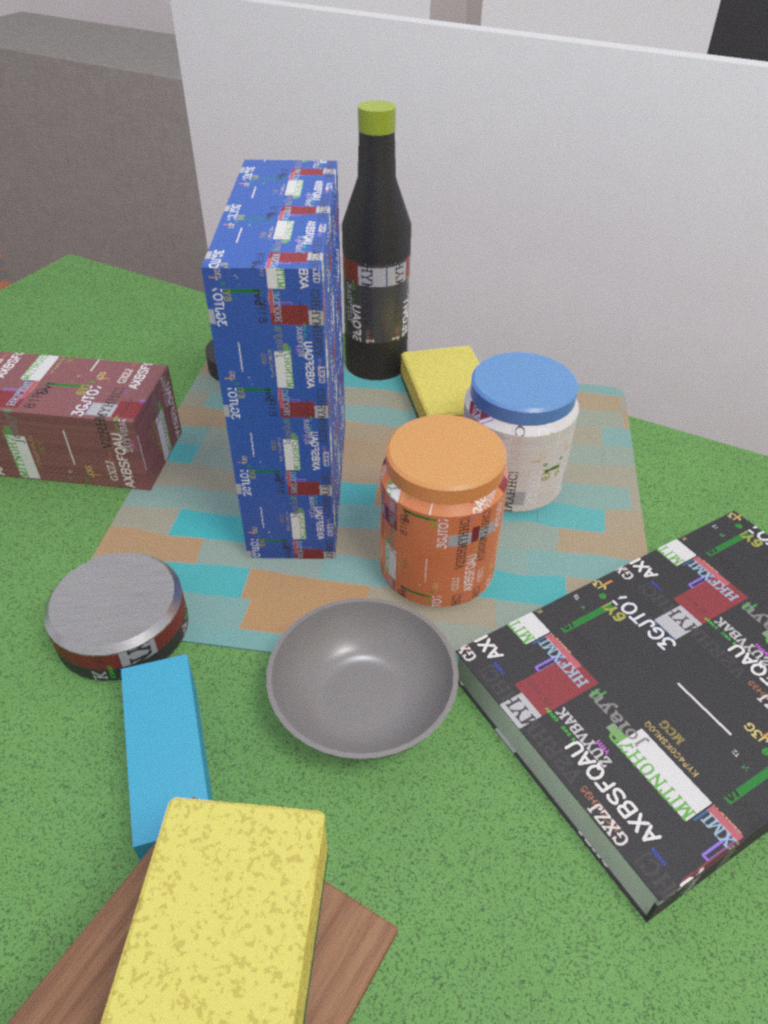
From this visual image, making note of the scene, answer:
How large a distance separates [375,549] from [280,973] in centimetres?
33.4

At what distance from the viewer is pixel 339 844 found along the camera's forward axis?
0.414 metres

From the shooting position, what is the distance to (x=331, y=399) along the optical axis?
502 millimetres

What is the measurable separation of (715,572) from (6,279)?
2.570 metres

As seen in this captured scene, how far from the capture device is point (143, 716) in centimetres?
42.7

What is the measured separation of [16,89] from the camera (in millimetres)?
1825

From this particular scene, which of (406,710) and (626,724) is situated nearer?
(626,724)

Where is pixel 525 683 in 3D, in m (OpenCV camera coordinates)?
(0.083, 0.101, 0.457)

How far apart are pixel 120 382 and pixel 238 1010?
46.7 centimetres

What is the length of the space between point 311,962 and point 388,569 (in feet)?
0.876

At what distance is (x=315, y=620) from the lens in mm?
489

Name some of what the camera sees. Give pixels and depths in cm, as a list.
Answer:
- bottle (376, 252): 64.8 cm
- can (116, 615): 47.9 cm

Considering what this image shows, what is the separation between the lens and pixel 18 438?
1.955 ft

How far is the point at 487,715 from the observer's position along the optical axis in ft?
1.544

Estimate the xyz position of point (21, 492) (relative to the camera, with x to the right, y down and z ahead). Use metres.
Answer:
(-0.288, -0.015, 0.616)

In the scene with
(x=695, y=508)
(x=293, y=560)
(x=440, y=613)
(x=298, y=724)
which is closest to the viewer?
(x=298, y=724)

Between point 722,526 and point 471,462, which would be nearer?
point 471,462

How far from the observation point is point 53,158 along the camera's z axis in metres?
1.903
